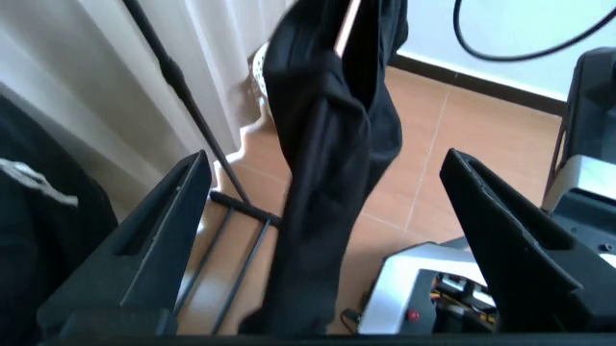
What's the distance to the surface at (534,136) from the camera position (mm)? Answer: Approximately 1418 millimetres.
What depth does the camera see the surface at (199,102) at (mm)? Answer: About 1054 millimetres from the camera.
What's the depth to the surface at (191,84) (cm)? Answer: The camera is 97.2 centimetres from the surface at (191,84).
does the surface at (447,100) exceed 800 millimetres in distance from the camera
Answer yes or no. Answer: Yes.
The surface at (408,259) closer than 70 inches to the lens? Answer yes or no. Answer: Yes.
